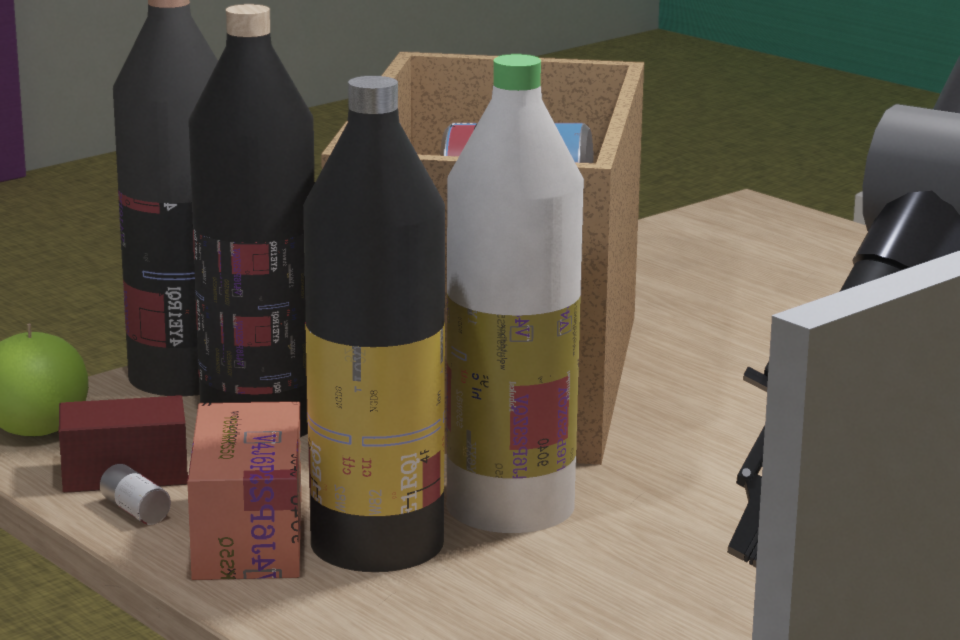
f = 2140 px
- farther from camera: the bottle @ 251,221 or point 81,309?
(a) the bottle @ 251,221
(b) point 81,309
- b
- farther from camera: the block @ 122,440 or point 885,627?
(a) the block @ 122,440
(b) point 885,627
- a
- farther from camera: point 714,62 or point 240,137?
(a) point 240,137
(b) point 714,62
- b
- farther from camera: point 428,398 or point 184,157?
(a) point 184,157
(b) point 428,398
- a
- Estimate how far from the lens point 541,334 is.
(a) 0.7 meters
(b) 2.8 meters
(c) 1.4 meters
- c
